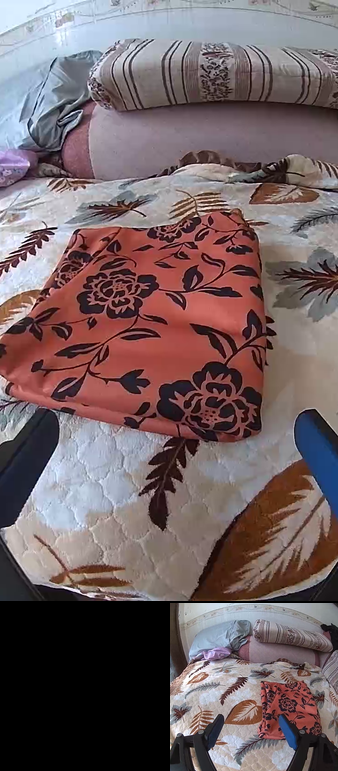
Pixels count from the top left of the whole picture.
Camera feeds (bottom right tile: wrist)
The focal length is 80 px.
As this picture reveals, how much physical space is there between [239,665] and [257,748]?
20.25 inches

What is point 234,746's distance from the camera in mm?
189

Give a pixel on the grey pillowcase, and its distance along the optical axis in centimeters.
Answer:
(219, 636), 59.1 centimeters

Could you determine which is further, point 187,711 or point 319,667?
point 319,667

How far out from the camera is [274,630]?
448mm

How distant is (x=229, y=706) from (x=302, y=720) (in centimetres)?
27.4

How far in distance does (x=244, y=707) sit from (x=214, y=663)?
46.7cm

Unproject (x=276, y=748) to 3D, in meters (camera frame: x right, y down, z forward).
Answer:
(0.070, 0.179, 0.188)

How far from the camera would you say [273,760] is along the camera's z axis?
0.158 meters

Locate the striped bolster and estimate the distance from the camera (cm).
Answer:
(291, 635), 45.1 cm

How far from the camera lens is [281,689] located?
0.339 m

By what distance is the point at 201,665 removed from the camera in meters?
0.567

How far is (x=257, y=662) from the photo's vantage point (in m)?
0.648

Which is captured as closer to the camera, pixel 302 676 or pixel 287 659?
pixel 302 676

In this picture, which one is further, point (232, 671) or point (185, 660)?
point (185, 660)

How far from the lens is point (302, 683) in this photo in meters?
0.356

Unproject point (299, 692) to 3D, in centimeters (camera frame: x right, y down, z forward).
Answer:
(20.3, 2.2, 32.5)

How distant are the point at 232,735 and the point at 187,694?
0.334 metres

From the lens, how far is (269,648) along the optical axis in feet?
1.955
